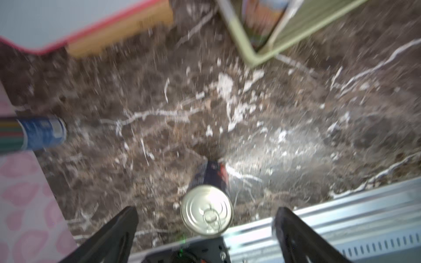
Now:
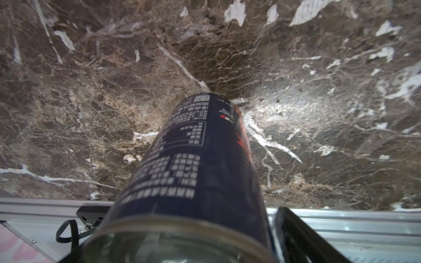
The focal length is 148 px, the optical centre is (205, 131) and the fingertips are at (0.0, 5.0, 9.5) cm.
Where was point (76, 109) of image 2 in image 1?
[151, 183]
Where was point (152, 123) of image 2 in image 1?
[186, 181]
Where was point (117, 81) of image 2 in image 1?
[170, 165]
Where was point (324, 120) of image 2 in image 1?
[259, 158]
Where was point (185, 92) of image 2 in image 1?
[198, 162]
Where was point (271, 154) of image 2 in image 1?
[246, 181]
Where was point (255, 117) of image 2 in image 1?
[230, 164]
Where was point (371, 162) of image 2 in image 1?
[295, 171]
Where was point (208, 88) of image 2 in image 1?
[206, 158]
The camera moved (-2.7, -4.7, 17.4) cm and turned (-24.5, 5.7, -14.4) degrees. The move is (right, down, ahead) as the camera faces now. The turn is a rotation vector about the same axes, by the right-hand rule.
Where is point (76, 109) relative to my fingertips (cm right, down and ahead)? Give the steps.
In image 1: (151, 183)
Lens distortion: small
Corrected for the turn = (151, 183) rotated by (24.5, -5.7, 14.4) degrees = (132, 102)
Shift in x = 132 − 76 = 56 px
Pixels from centre = 132 − 205 = -73 px
Depth = (focal length × move right − pixels from centre × move ahead) ÷ shift = (148 × (-2.7) − (-73) × 17.4) ÷ 56 = (-399.6 − (-1270.2)) ÷ 56 = 870.6 ÷ 56 = 15.5 cm
Right of the camera = (x − centre x) × depth ÷ focal length = (76 − 205) × 15.5 ÷ 148 = -13.5 cm
Down from the camera = (y − centre y) × depth ÷ focal length = (109 − 131) × 15.5 ÷ 148 = -2.3 cm
Offset = (right, down, depth) − fingertips = (-13.5, -2.3, 15.5) − (0.0, 5.0, 9.5) = (-13.5, -7.3, 6.0) cm
Would the fingertips close on that exact spot? no
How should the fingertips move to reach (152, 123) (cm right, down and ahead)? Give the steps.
In image 1: (186, 181)
Lens distortion: small
Corrected for the turn = (186, 181) rotated by (24.5, -5.7, 14.4) degrees = (168, 109)
Shift in x = 168 − 152 = 16 px
Pixels from centre = 168 − 205 = -37 px
Depth = (focal length × move right − pixels from centre × move ahead) ÷ shift = (148 × (-2.7) − (-37) × 17.4) ÷ 16 = (-399.6 − (-643.8)) ÷ 16 = 244.2 ÷ 16 = 15.3 cm
Right of the camera = (x − centre x) × depth ÷ focal length = (152 − 205) × 15.3 ÷ 148 = -5.5 cm
Down from the camera = (y − centre y) × depth ÷ focal length = (123 − 131) × 15.3 ÷ 148 = -0.8 cm
Offset = (right, down, depth) − fingertips = (-5.5, -0.8, 15.3) − (0.0, 5.0, 9.5) = (-5.5, -5.8, 5.8) cm
Would the fingertips close on that exact spot? no
